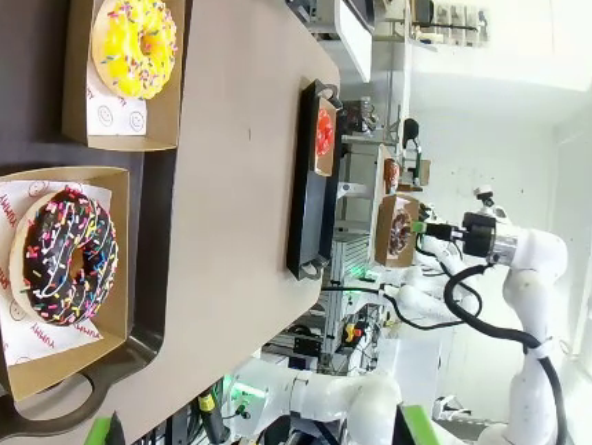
1. Could you figure out which of the spot at pixel (18, 83) and the spot at pixel (578, 292) is farther away?
a) the spot at pixel (18, 83)
b) the spot at pixel (578, 292)
b
2. Please tell me the depth of the spot at pixel (79, 317) as seen from the camera.
a) 0.65 m
b) 0.32 m
b
3. Report the depth value at the spot at pixel (106, 378).
a) 0.20 m
b) 0.79 m
c) 0.39 m
c
